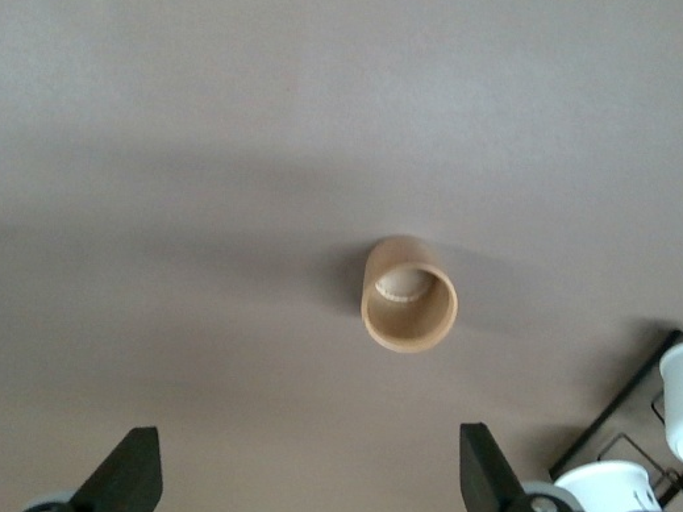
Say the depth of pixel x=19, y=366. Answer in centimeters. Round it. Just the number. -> 62
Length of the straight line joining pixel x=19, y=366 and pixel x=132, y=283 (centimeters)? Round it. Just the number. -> 19
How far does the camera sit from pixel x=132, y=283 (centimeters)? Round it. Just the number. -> 58
